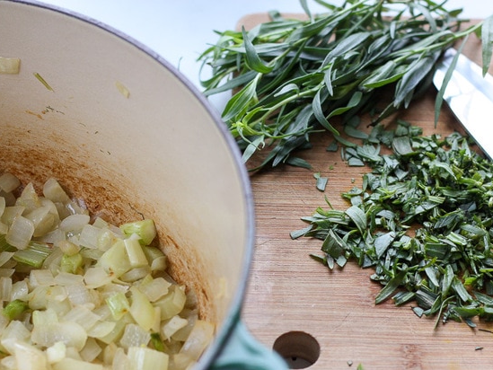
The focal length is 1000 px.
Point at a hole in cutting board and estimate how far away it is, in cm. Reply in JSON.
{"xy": [297, 349], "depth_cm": 44.6}
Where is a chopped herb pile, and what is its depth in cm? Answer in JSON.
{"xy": [442, 230], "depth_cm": 46.9}
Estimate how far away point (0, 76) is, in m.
0.445
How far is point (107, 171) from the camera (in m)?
0.462
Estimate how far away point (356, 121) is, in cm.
52.0
